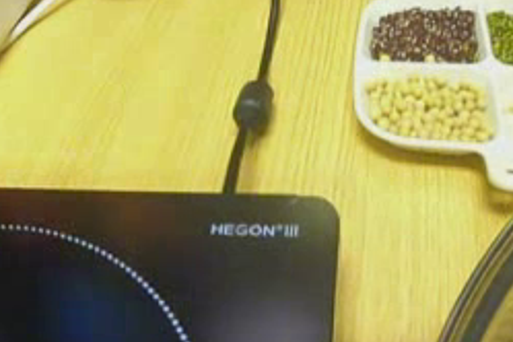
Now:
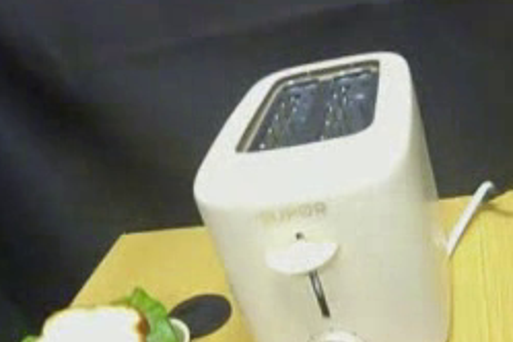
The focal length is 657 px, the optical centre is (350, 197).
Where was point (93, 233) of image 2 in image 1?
out of view
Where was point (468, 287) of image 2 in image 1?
[17, 67]
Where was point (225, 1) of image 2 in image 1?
out of view
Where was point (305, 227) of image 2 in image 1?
out of view
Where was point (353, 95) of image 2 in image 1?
out of view
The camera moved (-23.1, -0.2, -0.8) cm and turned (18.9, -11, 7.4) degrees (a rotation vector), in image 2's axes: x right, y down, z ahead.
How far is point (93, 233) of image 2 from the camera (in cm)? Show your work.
Same point in image 1: out of view, so can't triangulate
Estimated depth ≈ 67.0 cm
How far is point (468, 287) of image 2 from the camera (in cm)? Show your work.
Same point in image 1: (17, 67)
Lens distortion: too large to triangulate
Estimated depth ≈ 44.0 cm
